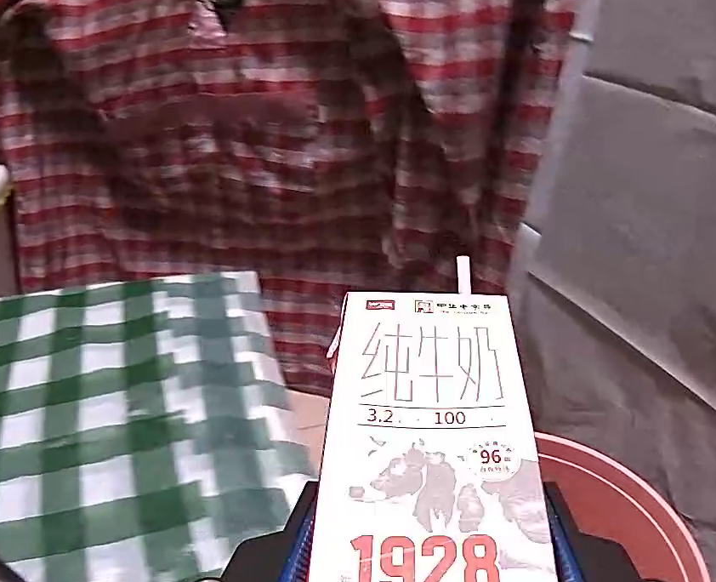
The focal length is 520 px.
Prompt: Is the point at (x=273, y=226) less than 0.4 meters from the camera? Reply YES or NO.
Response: NO.

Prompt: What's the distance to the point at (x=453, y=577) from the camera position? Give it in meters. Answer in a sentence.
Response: The point at (x=453, y=577) is at a depth of 0.081 meters.

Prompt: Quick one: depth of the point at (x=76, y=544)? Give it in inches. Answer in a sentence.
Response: Relative to the camera, the point at (x=76, y=544) sits at a depth of 8.8 inches.

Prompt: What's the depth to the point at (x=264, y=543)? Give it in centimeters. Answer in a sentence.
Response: The point at (x=264, y=543) has a depth from the camera of 8.7 centimeters.

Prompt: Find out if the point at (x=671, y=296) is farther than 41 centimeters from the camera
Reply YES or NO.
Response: NO.

